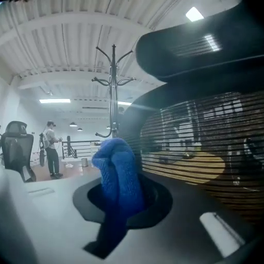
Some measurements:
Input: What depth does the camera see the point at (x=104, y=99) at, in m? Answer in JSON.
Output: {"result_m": 3.69}
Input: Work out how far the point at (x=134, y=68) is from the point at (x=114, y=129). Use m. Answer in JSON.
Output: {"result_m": 2.38}
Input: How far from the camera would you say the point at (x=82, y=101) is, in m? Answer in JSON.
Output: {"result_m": 3.38}
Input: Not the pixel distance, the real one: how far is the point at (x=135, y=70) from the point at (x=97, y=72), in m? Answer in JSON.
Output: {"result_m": 1.16}
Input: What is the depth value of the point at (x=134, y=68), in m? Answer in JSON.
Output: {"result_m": 1.91}
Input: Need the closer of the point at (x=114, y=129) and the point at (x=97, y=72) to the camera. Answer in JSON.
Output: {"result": "point at (x=114, y=129)"}
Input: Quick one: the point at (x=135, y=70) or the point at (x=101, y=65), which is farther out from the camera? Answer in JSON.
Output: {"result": "point at (x=135, y=70)"}
